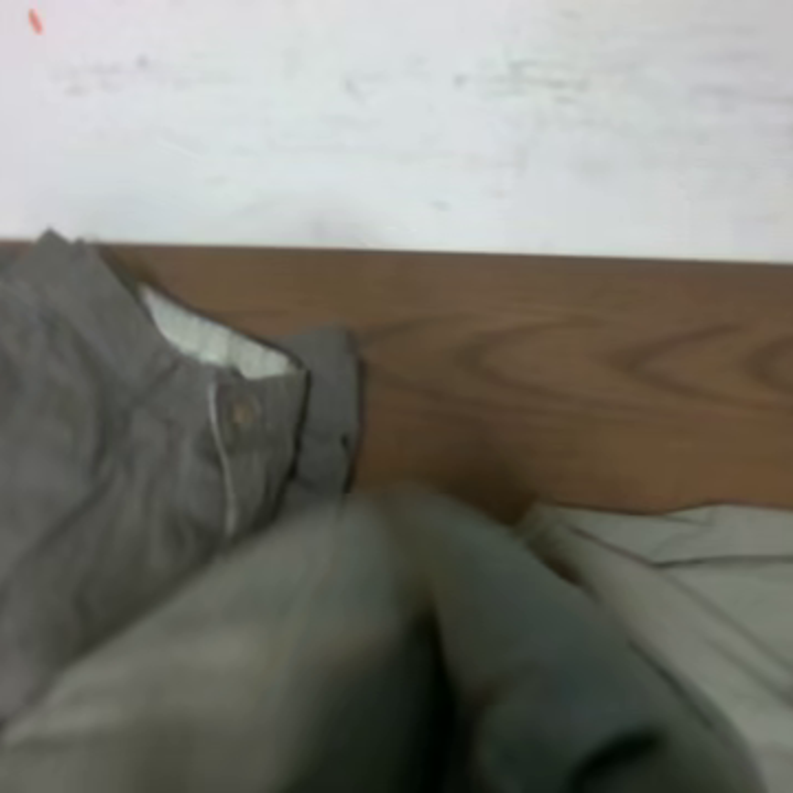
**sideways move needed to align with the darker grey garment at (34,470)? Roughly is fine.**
Left 24 centimeters.

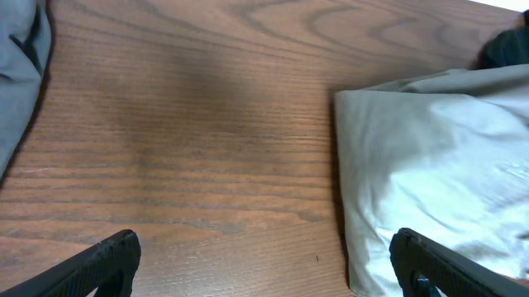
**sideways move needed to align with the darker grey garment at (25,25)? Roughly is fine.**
Left 20 centimeters.

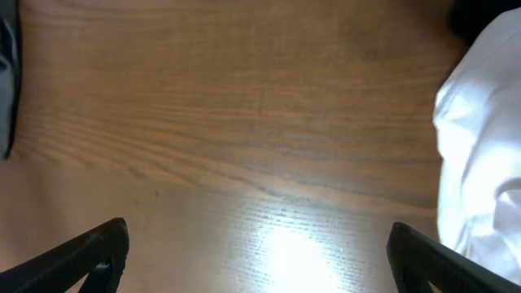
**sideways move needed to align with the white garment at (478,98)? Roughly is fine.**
Right 14 centimeters.

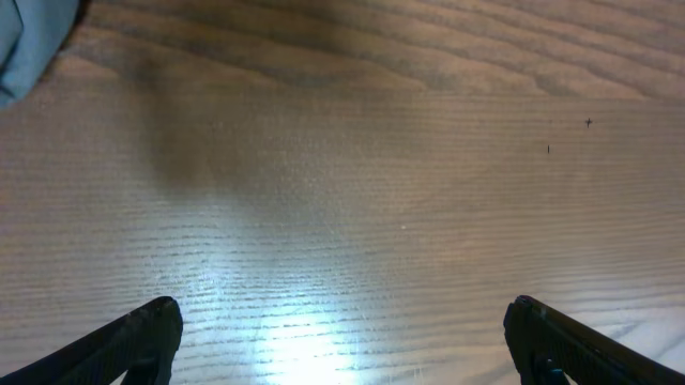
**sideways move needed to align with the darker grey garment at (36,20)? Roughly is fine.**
Left 12 centimeters.

